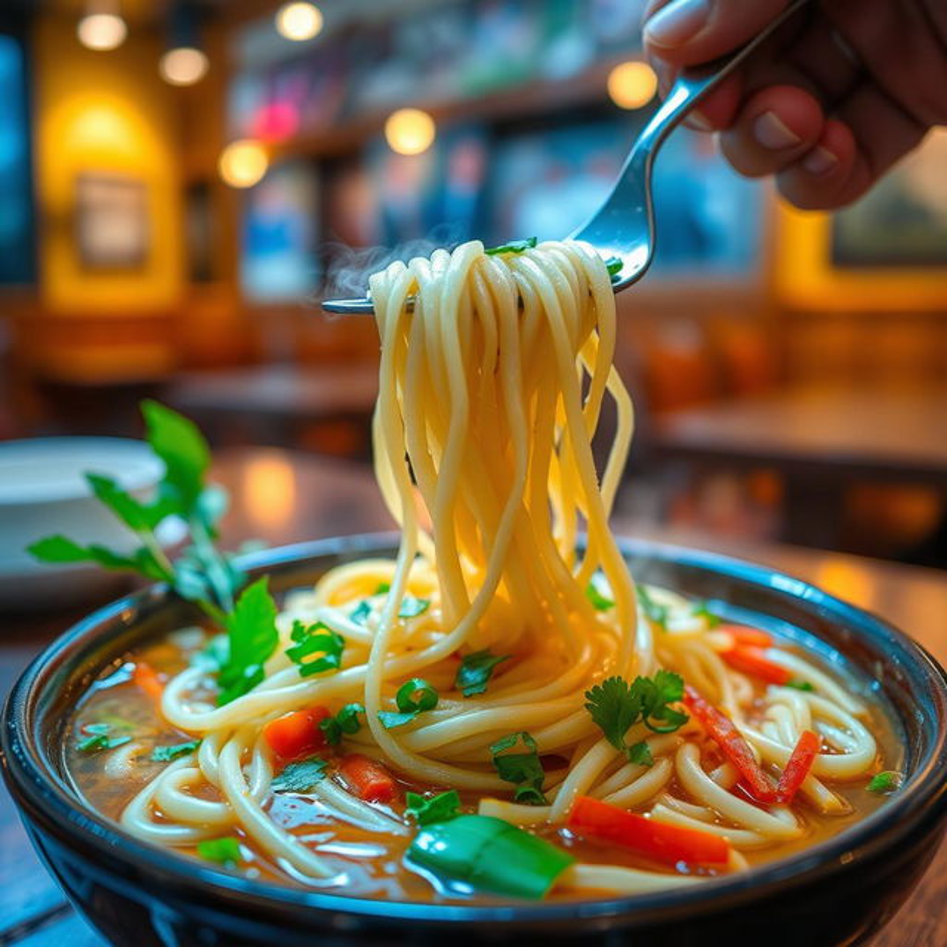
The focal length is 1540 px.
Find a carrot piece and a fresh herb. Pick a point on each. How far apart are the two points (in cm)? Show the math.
Carrot piece: at (645, 835), depth ≈ 33.2 cm
Fresh herb: at (247, 641), depth ≈ 39.5 cm
Gap across the image ≈ 10.1 cm
Depth gap = 39.5 − 33.2 = 6.3 cm
Total distance = √(gap across the image² + depth gap²) = √(10.1² + 6.3²) = 11.9 cm
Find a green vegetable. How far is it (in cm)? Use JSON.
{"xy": [489, 855], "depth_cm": 31.1}
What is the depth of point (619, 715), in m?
0.36
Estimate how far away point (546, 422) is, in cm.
40.1
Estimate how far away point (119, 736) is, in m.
0.38
